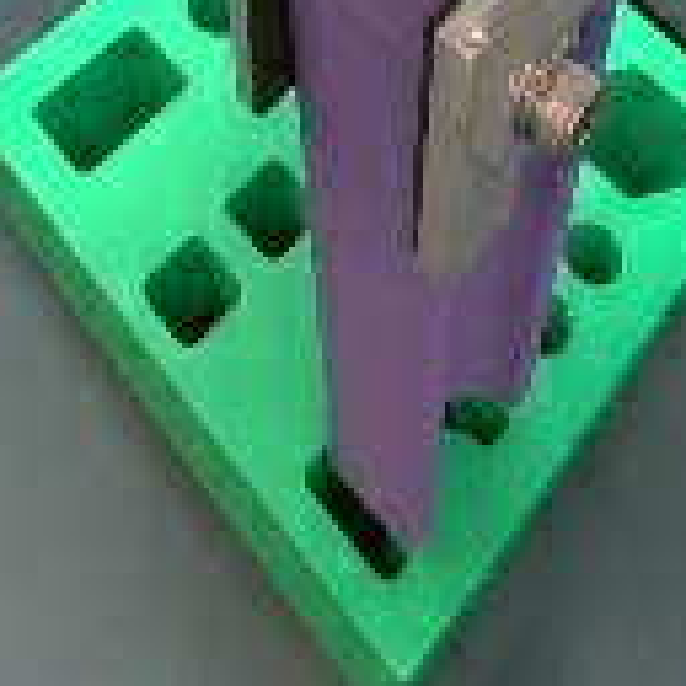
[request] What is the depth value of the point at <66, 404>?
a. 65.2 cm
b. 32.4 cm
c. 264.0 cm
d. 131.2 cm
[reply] b
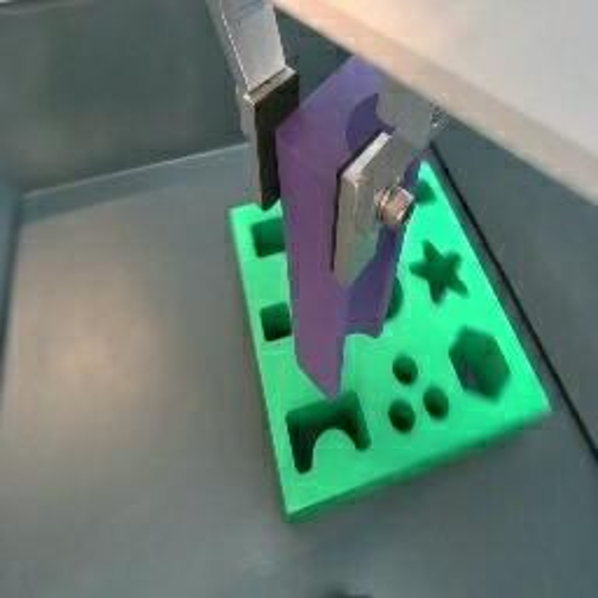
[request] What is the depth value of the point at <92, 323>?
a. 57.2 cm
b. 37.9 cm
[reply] b
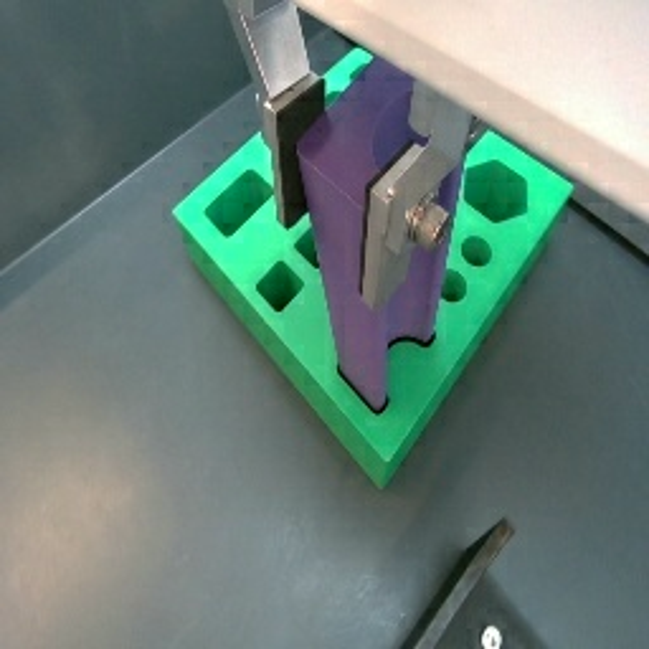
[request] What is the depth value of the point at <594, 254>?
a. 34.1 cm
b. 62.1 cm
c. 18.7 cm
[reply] a
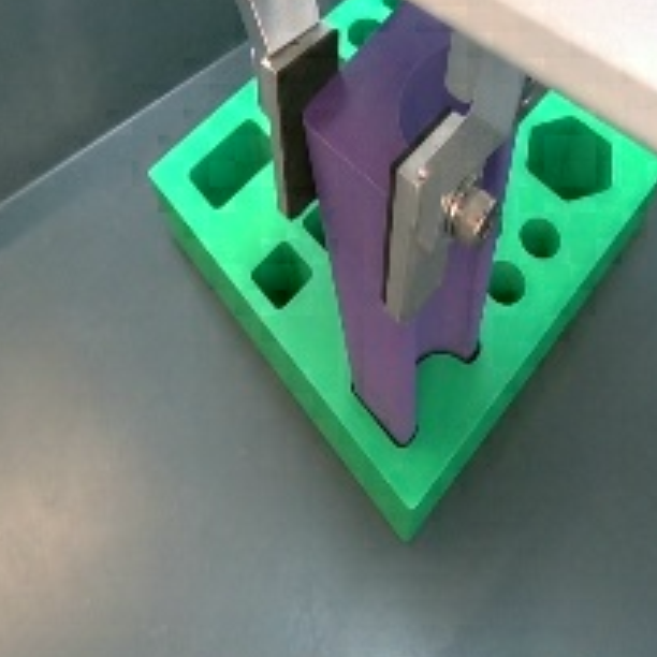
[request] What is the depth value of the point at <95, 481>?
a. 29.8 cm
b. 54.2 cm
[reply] a
